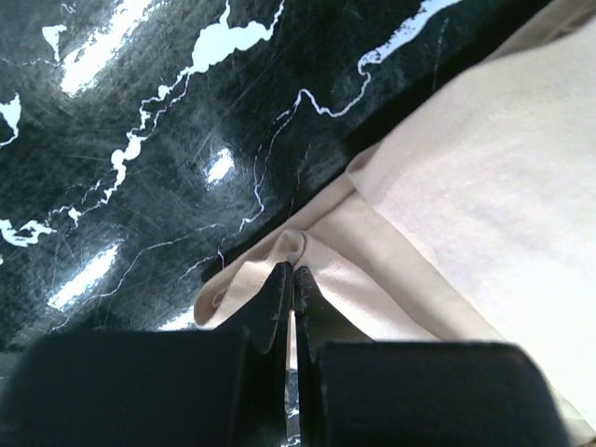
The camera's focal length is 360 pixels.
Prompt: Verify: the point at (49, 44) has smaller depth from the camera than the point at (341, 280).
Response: Yes

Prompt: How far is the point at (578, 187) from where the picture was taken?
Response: Around 0.154 m

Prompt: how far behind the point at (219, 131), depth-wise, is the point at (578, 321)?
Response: Around 0.072 m

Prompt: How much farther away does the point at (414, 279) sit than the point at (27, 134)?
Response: Around 0.050 m

